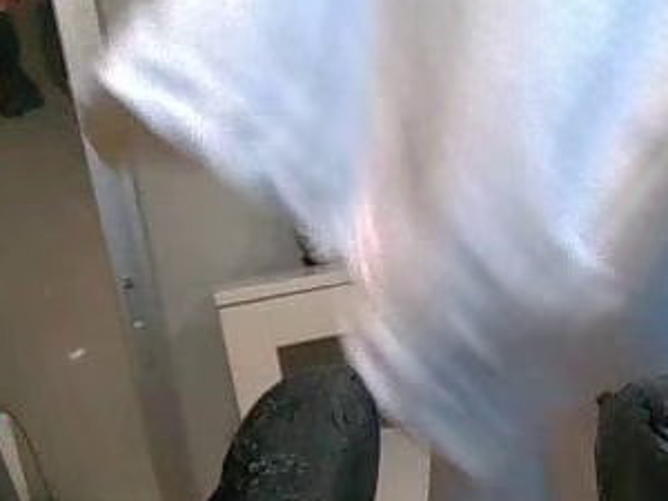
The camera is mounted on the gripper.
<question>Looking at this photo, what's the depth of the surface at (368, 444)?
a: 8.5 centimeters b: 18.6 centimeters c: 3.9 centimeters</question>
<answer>a</answer>
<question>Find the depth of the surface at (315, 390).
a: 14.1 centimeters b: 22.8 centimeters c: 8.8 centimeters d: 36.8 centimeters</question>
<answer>c</answer>
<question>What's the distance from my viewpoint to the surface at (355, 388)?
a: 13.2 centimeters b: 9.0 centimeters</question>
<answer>b</answer>
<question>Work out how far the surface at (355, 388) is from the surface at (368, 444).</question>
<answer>0.7 centimeters</answer>
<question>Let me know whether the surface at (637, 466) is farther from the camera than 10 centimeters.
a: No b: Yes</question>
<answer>a</answer>
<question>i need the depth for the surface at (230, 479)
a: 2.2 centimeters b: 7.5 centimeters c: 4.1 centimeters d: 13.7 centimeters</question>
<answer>b</answer>
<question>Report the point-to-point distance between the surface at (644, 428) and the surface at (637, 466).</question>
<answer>0.4 centimeters</answer>
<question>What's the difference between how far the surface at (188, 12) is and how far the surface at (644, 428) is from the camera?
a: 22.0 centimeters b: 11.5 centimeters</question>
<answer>b</answer>
